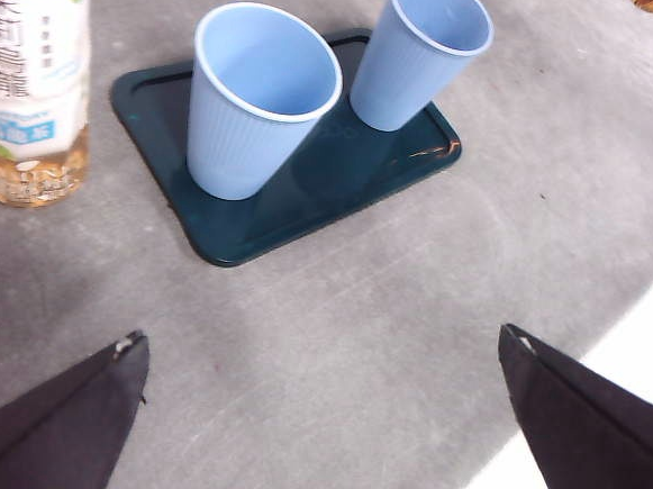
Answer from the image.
**Lateral offset, tool tip to the bottle? Roughly is fine. Write numbers in words.**
Left: eleven centimetres.

**What's the distance between the gripper's fingertips and the dark tray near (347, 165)? Roughly is fine. Write numbers in words.**
Thirty centimetres.

**The bottle — how far ahead of the fingertips along the approach axis? Roughly is fine. Write numbers in words.**
Ten centimetres.

**If I want the jaws centered on the bottle vertically in the wrist view, how far up or down do I go? Roughly is fine. Write numbers in words.**
Up: eight centimetres.

